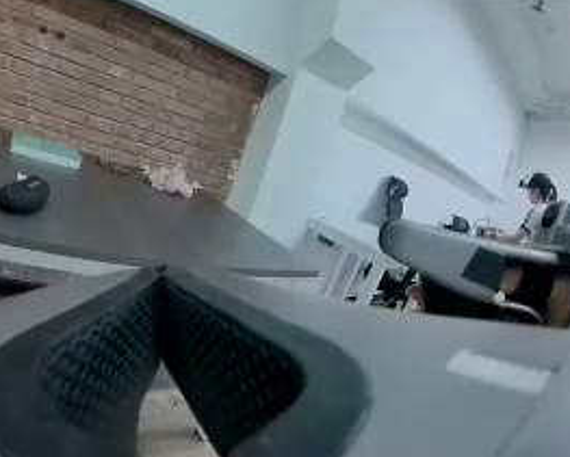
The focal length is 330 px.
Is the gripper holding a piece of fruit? No, its jaws look empty.
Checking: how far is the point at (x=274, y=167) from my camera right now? ~1.63 metres
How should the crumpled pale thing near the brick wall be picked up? Gently, with a light pinch from above.
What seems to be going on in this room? A gripper is held over a mostly clear table while someone in a cap is at another table in the background.
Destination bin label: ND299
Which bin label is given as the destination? ND299
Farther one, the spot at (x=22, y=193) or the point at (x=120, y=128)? the point at (x=120, y=128)
